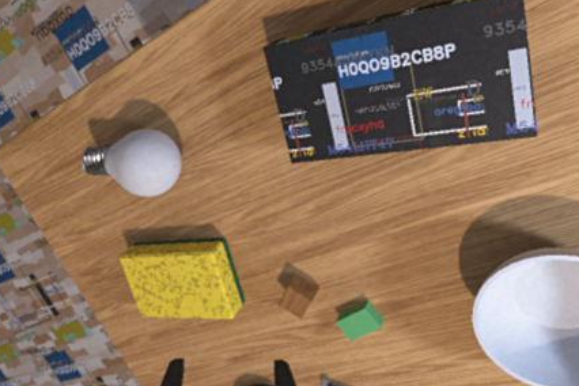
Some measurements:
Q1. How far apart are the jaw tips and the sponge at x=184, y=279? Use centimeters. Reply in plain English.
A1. The sponge at x=184, y=279 is 34.2 cm away.

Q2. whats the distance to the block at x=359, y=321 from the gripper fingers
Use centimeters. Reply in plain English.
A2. Looks like 31.8 cm.

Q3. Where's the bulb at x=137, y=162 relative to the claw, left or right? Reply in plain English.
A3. Left, no doubt.

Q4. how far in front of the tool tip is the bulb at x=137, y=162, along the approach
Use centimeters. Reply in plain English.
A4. Around 28.0 cm to go.

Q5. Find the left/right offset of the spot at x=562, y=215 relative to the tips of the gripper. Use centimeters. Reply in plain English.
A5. 21.2 cm to the right, more or less.

